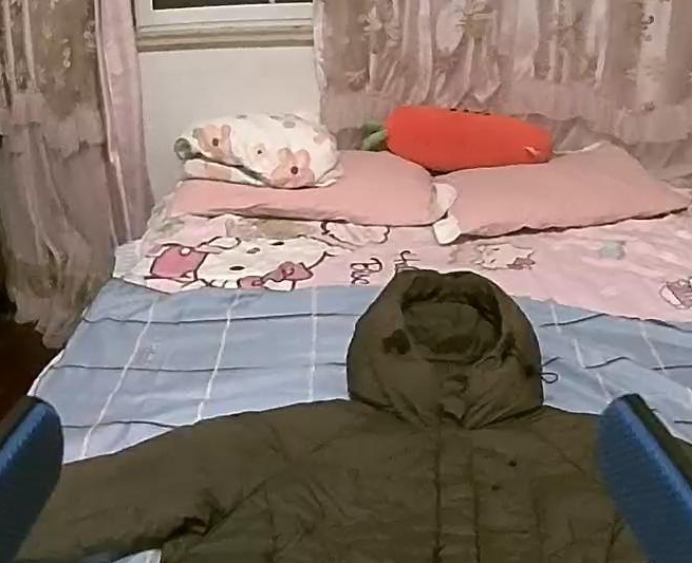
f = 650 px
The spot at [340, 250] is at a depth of 57.5 in.
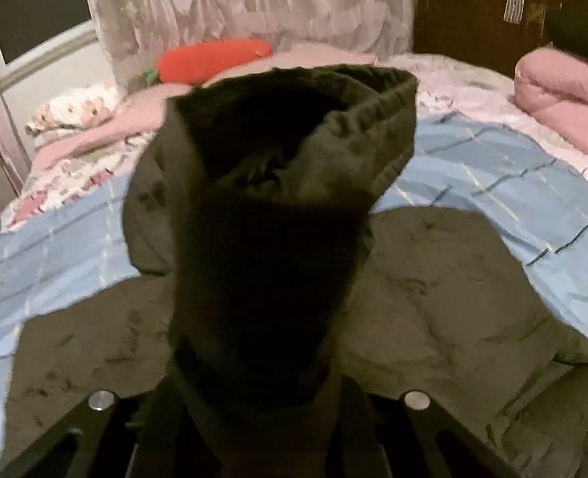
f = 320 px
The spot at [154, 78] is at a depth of 42.0 in.
